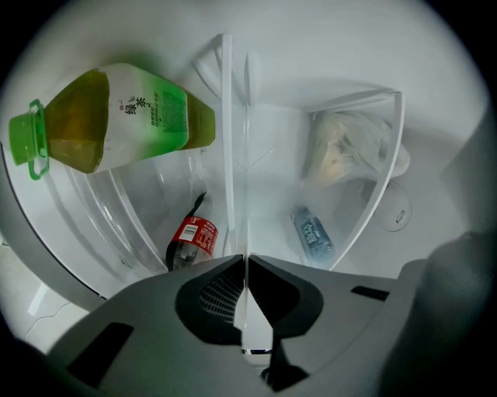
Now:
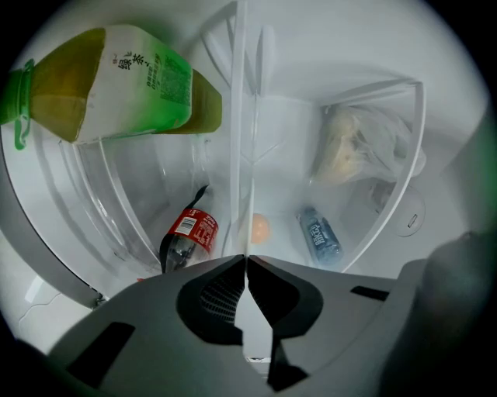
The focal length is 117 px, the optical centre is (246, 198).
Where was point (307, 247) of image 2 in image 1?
[301, 246]
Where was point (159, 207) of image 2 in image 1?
[160, 215]
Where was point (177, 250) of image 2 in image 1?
[182, 256]
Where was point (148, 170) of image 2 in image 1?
[148, 181]
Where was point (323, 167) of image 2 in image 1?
[312, 171]
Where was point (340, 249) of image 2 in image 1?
[332, 246]
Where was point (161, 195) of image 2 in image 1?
[161, 204]
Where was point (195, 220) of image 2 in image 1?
[196, 227]
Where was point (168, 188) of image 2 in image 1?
[168, 196]
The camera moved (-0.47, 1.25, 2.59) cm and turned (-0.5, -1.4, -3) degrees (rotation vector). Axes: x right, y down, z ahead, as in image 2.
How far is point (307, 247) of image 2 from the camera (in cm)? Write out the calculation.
Same point in image 1: (301, 246)
Lens distortion: too large to triangulate
Estimated depth ≈ 31.6 cm
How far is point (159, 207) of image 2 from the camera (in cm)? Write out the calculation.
Same point in image 1: (160, 215)
Lens distortion: too large to triangulate
Estimated depth ≈ 38.3 cm
